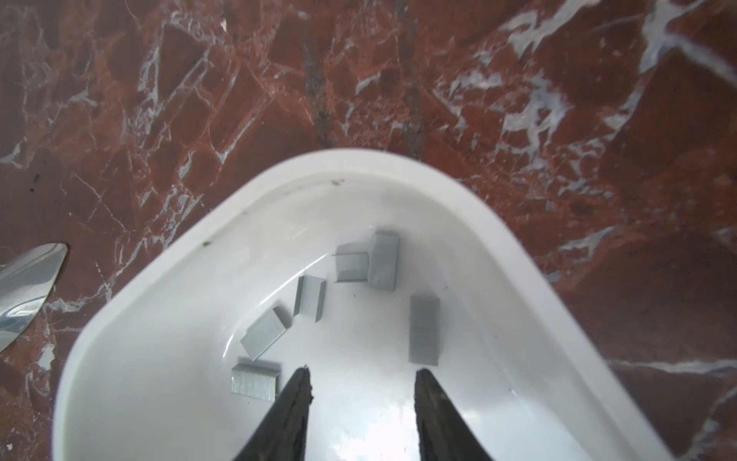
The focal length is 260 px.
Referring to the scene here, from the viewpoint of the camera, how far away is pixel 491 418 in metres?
0.112

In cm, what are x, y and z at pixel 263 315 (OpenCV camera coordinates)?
(-5.1, 4.1, 13.8)

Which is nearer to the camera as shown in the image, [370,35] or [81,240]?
[370,35]

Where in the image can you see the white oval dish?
[198, 296]

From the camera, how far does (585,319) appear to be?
0.106 metres

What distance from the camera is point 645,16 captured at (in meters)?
0.104

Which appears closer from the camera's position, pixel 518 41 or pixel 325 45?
pixel 518 41

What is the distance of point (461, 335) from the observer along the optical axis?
0.115 meters

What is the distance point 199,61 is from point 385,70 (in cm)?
11.8

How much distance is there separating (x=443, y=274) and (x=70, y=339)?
258 millimetres

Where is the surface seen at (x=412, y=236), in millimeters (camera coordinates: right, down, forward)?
(24, 2, 119)

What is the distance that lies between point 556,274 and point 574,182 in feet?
0.121

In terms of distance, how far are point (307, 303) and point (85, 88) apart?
22.1 cm

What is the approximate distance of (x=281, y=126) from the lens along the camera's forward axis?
0.145 m

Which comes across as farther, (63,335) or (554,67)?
(63,335)

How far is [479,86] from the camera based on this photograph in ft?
0.391

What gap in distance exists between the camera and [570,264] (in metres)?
0.108

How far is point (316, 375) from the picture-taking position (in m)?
0.131
